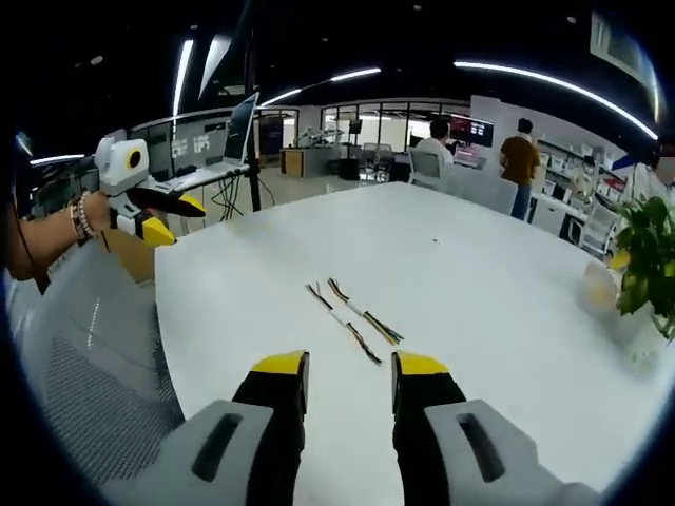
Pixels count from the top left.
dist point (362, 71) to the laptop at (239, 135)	483.7 centimetres
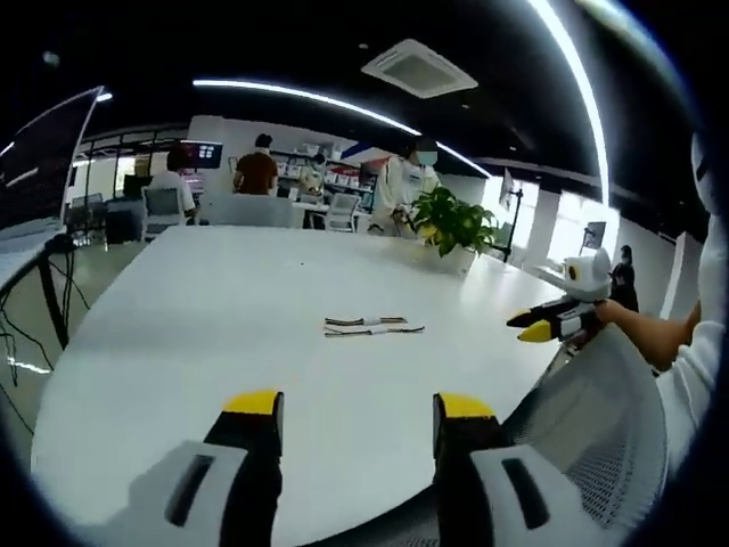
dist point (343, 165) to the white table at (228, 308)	632.5 centimetres
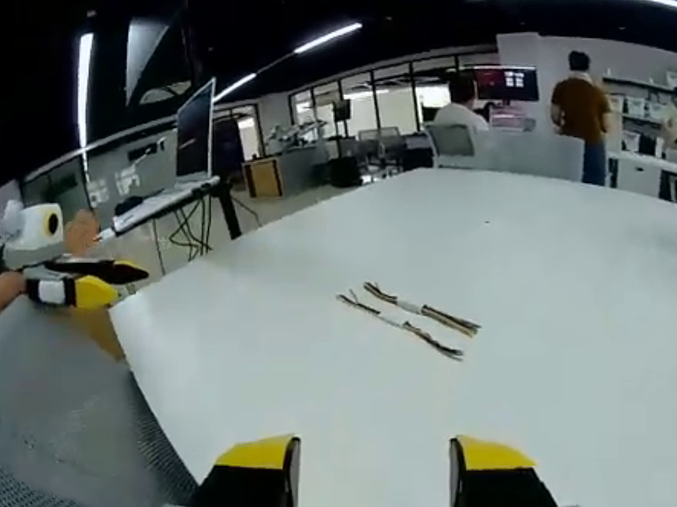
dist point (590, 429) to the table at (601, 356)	9.0 centimetres
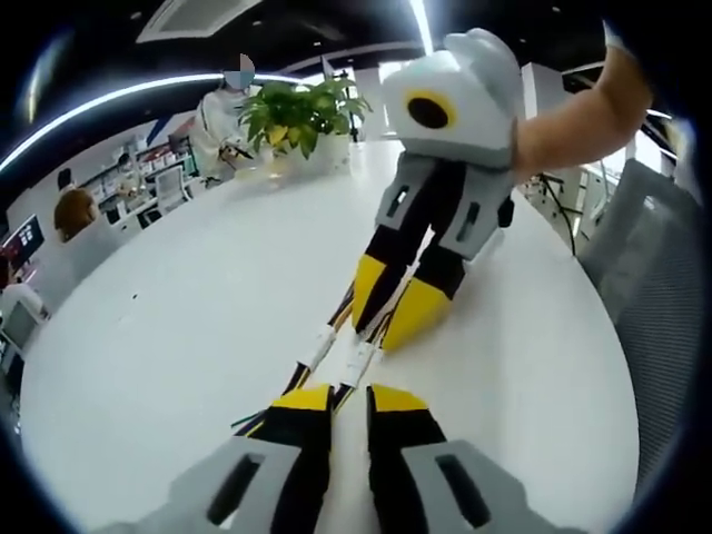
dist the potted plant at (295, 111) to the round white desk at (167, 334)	57.5 centimetres
